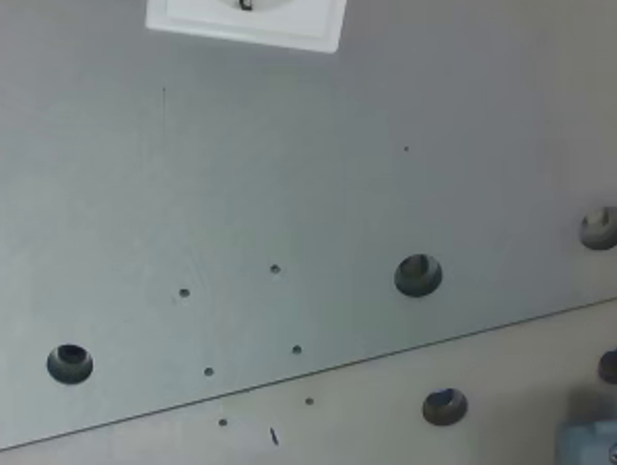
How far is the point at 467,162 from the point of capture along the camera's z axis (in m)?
0.474

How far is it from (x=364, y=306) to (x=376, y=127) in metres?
0.072

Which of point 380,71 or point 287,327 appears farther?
point 287,327

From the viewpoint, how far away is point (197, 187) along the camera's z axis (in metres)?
0.468

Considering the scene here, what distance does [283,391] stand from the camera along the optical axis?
0.505 m

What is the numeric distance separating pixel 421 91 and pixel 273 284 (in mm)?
90

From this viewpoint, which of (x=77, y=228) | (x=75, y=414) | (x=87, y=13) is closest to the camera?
(x=87, y=13)

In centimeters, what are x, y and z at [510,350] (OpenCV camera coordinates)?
(8.0, 4.7, 50.7)

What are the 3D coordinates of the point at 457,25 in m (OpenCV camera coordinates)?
(0.051, -0.071, 0.454)

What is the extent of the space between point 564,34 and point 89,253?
0.187 metres

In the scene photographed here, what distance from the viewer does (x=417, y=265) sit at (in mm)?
488

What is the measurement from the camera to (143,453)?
0.510 meters

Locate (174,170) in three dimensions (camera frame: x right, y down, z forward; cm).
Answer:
(-4.9, -2.3, 46.4)

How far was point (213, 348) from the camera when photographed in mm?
494

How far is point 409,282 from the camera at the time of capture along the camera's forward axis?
1.611 feet

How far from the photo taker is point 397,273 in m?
0.489

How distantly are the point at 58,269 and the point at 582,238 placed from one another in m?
0.198

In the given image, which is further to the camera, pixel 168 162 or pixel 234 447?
pixel 234 447

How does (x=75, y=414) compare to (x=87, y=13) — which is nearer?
(x=87, y=13)

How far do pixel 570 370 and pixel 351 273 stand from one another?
0.326 feet

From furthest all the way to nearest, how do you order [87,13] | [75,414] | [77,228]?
[75,414] → [77,228] → [87,13]

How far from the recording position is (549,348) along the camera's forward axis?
508 millimetres

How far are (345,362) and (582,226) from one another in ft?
0.338
